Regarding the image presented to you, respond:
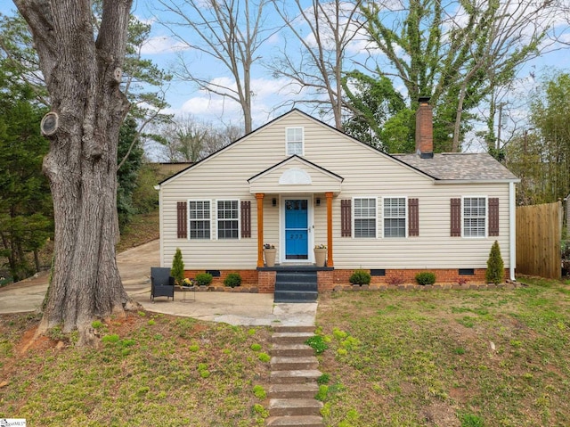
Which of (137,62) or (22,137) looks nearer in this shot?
(22,137)

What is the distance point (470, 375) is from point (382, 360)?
4.94 feet

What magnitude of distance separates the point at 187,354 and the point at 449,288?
27.3 feet

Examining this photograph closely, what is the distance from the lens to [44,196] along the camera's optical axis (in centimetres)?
1477

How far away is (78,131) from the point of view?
266 inches

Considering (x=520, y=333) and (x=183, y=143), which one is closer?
(x=520, y=333)

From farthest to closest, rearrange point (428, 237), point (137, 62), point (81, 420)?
point (137, 62)
point (428, 237)
point (81, 420)

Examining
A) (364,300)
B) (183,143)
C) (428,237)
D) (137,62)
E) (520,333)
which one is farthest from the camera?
(183,143)

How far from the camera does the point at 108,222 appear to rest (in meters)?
7.21

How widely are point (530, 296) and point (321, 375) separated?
7186 mm

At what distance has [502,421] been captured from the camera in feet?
17.8

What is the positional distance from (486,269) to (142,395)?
10554mm

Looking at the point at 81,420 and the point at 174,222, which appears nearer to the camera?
the point at 81,420

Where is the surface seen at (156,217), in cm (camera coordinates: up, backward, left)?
(-37, -2948, 1074)

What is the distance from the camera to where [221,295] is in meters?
10.4

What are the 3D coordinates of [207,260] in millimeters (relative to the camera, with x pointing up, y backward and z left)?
(-1571, -11758, 2594)

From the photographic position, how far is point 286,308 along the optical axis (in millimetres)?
8812

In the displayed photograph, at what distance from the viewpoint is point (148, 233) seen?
25781 mm

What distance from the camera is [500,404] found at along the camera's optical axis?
18.7 feet

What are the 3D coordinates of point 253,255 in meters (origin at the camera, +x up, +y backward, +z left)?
(-1.39, -11.70, 1.05)

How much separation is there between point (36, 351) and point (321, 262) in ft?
23.8

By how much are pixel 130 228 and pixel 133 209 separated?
1949 mm

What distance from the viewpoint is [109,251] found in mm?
7199
